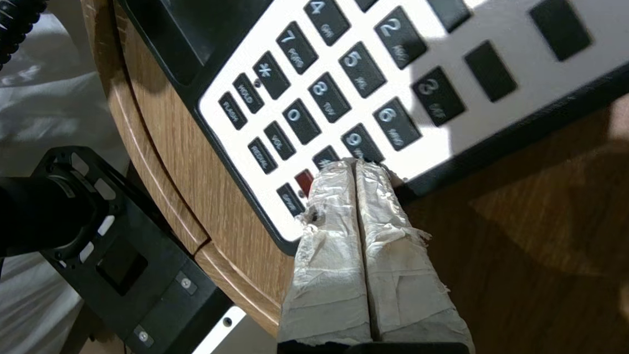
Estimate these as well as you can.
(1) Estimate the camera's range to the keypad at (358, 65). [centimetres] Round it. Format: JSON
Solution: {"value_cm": 11}
